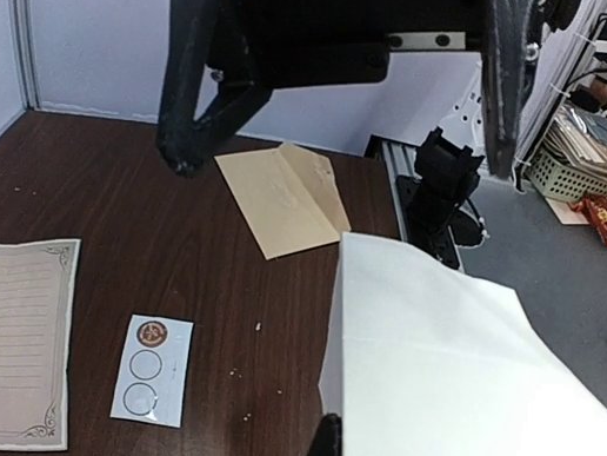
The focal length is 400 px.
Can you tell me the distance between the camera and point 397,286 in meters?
0.133

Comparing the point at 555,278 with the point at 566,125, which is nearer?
the point at 555,278

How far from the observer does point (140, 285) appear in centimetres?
41.9

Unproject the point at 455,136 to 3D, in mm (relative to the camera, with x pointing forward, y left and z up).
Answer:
(458, -188, 115)

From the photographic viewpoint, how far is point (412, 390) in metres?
0.085

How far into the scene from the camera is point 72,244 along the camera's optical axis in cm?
43.4

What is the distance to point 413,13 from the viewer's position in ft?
0.416

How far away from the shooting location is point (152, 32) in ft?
1.962

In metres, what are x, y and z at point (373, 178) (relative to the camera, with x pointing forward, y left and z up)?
(0.645, -0.115, 0.082)

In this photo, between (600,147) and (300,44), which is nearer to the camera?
(300,44)

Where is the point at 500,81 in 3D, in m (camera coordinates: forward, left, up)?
(0.076, -0.043, 0.032)

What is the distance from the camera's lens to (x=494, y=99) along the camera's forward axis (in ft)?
0.249

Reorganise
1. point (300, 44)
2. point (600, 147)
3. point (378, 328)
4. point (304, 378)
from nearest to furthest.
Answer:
point (378, 328) → point (300, 44) → point (304, 378) → point (600, 147)

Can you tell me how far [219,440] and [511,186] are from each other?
2.267ft

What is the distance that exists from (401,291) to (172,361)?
0.995 feet

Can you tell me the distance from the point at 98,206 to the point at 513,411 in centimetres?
53.1

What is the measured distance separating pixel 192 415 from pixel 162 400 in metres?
0.031

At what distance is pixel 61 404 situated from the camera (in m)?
0.302

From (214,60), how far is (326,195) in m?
0.422

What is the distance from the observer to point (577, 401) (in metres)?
0.086

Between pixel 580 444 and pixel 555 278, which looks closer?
pixel 580 444

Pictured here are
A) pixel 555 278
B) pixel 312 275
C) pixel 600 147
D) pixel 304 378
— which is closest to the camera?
pixel 304 378

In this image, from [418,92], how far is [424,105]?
0.101 feet
